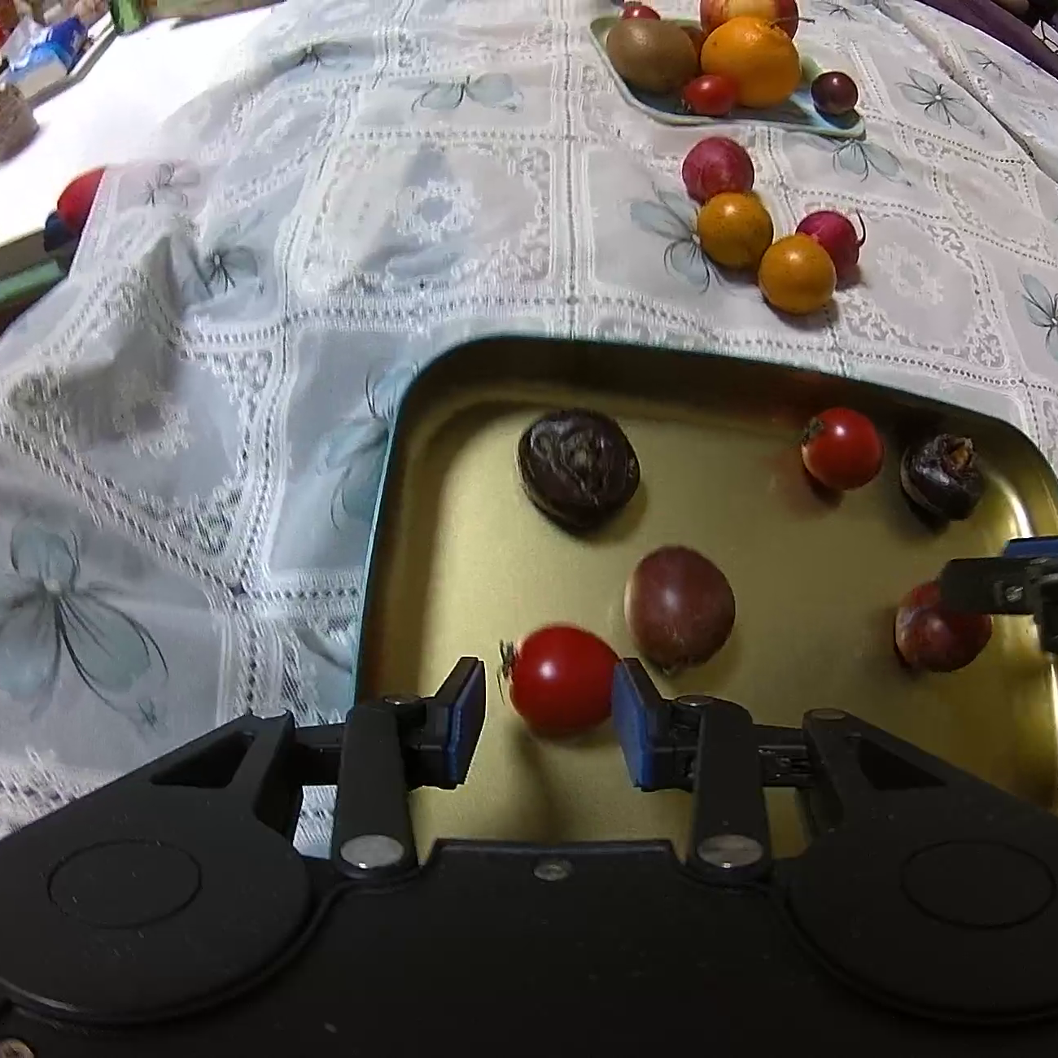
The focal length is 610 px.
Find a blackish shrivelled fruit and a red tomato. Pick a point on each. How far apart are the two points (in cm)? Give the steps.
Blackish shrivelled fruit: at (577, 461), depth ≈ 21.1 cm
Red tomato: at (839, 442), depth ≈ 22.4 cm
Offset across the image ≈ 10.7 cm
Depth offset = 22.4 − 21.1 = 1.3 cm
Straight-line distance = √(offset across the image² + depth offset²) = √(10.7² + 1.3²) = 10.8 cm
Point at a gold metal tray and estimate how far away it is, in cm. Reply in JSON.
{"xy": [468, 567], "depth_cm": 21.9}
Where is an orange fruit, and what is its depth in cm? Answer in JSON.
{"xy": [753, 53], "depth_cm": 29.0}
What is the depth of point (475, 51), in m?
0.333
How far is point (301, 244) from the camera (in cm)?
25.4
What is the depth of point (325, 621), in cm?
21.8
